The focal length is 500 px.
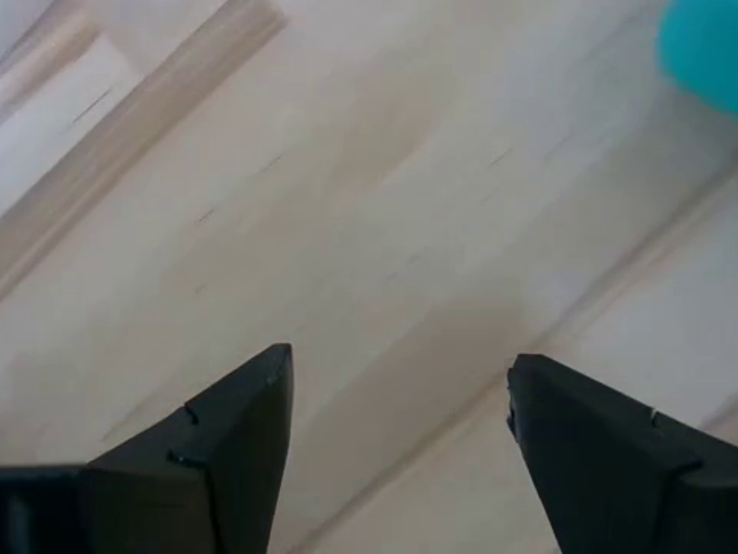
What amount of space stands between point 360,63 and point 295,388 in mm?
117

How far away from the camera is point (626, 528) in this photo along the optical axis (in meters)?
0.068

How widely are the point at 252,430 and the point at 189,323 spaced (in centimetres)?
11.5

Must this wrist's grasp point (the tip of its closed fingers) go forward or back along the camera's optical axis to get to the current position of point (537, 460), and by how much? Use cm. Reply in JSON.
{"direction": "back", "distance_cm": 1.7}

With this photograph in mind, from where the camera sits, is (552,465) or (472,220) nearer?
(552,465)

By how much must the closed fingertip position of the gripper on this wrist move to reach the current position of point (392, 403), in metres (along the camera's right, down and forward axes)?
(0.000, 0.024, 0.062)

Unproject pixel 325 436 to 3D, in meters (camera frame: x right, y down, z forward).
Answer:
(-0.015, 0.056, 0.173)

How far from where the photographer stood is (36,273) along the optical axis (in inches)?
7.20

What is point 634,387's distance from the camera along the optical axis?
16.6 cm

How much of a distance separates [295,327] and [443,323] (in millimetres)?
51

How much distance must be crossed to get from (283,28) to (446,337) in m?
0.125

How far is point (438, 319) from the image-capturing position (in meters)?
0.172

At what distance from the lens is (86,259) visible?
182 mm

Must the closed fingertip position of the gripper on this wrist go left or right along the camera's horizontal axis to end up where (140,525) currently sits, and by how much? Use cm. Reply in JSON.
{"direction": "left", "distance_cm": 2.8}

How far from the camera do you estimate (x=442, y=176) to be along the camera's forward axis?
17.4 centimetres

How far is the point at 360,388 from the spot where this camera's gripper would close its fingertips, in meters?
0.067

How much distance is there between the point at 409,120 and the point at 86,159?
0.120 m

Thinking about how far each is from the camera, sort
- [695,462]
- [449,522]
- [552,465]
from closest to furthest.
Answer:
[695,462], [552,465], [449,522]

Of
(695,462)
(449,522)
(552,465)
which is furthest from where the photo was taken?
(449,522)

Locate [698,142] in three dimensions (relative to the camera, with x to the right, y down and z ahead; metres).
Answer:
(0.111, -0.045, 0.169)

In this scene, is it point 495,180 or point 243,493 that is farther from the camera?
point 495,180

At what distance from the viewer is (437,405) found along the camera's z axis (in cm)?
17.0

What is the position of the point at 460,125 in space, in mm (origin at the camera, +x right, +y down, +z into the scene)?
(32, -53, 174)

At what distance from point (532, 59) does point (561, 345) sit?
0.325 feet

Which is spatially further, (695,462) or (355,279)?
(355,279)

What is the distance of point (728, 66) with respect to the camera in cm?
14.5

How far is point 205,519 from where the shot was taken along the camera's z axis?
0.057 meters
